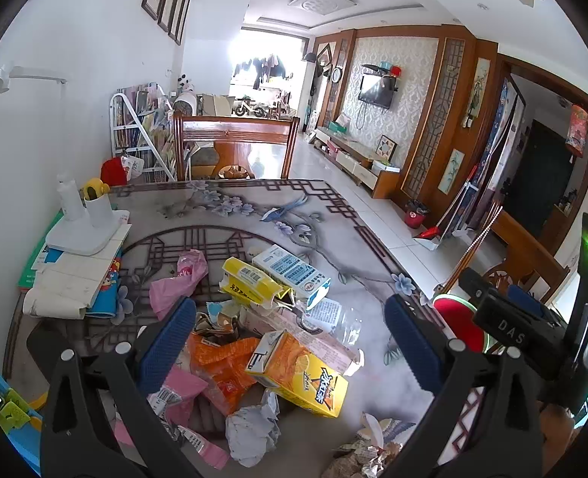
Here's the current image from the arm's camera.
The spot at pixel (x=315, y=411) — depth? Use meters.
Approx. 0.220 m.
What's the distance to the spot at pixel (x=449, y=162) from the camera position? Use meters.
Approx. 1.960 m.
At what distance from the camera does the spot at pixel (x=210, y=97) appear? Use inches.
Approx. 103.7 in.
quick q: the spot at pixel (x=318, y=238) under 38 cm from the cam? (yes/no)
No.
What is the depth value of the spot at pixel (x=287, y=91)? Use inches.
Approx. 183.4 in.
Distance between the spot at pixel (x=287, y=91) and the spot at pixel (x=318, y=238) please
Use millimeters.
Approx. 5367 mm.
